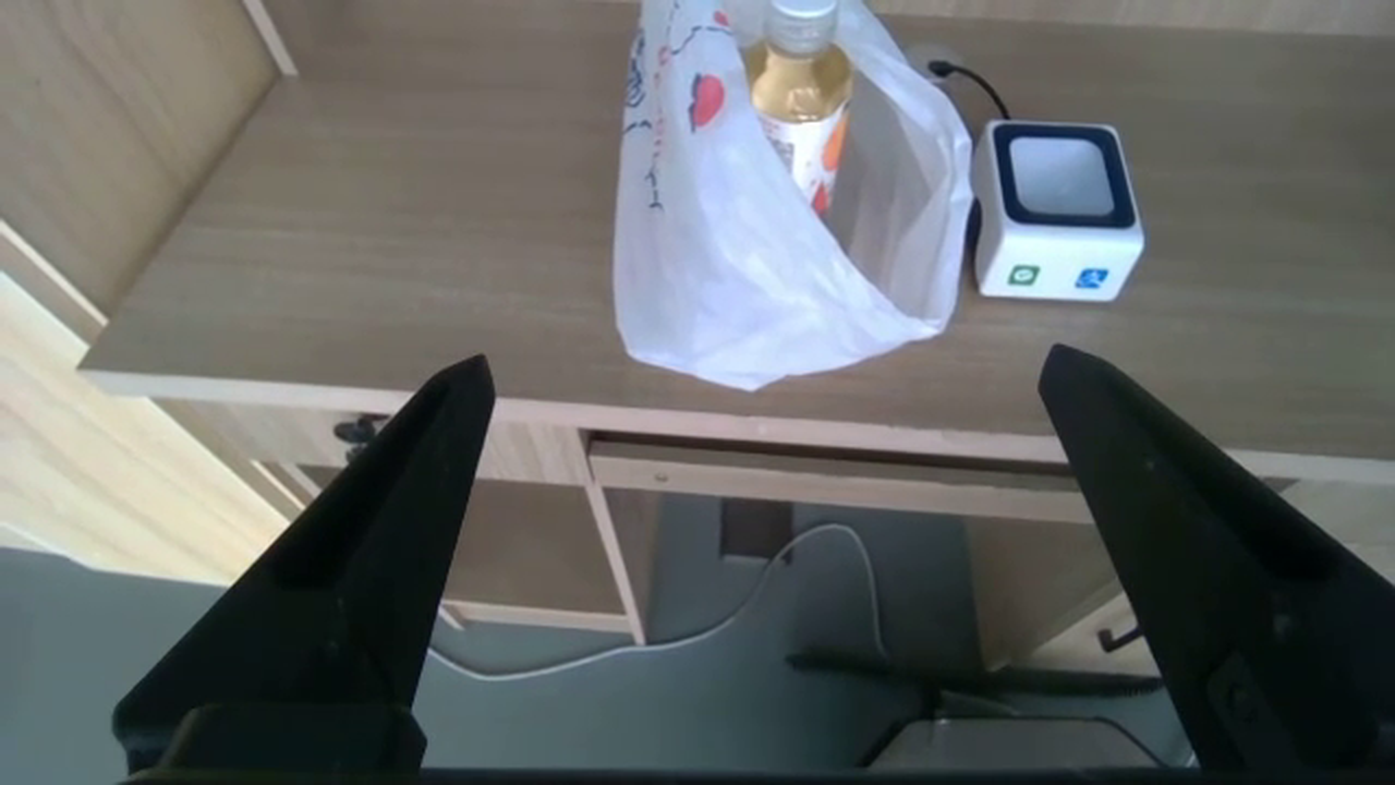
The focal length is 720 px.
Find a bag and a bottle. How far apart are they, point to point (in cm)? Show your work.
Bag: pixel (753, 306), depth ≈ 36.1 cm
Bottle: pixel (796, 64), depth ≈ 38.6 cm
Difference in the image plane ≈ 13.8 cm
Depth difference = 38.6 − 36.1 = 2.5 cm
Distance = √(difference in the image plane² + depth difference²) = √(13.8² + 2.5²) = 14.0 cm
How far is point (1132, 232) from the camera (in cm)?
44.6
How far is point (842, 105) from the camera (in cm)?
41.0
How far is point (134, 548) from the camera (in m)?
0.917
